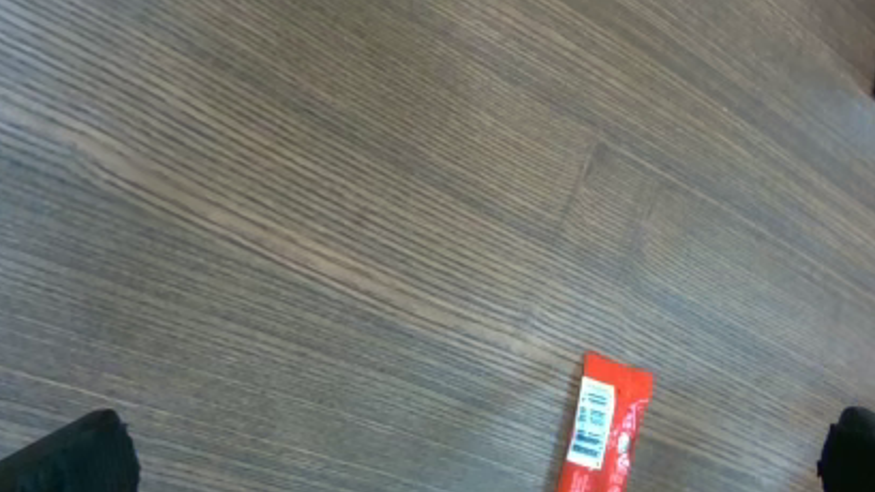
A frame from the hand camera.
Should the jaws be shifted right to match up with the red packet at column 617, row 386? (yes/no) Yes.
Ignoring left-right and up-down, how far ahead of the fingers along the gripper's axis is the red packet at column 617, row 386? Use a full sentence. Projected onto the approach axis, the distance from the fingertips to the red packet at column 617, row 386 comes to 15.2 centimeters.
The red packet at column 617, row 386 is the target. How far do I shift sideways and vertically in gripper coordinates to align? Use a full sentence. In the end effector's frame, pointing the fingers straight at the red packet at column 617, row 386 calls for a shift of 5.5 centimeters right and 12.0 centimeters down.
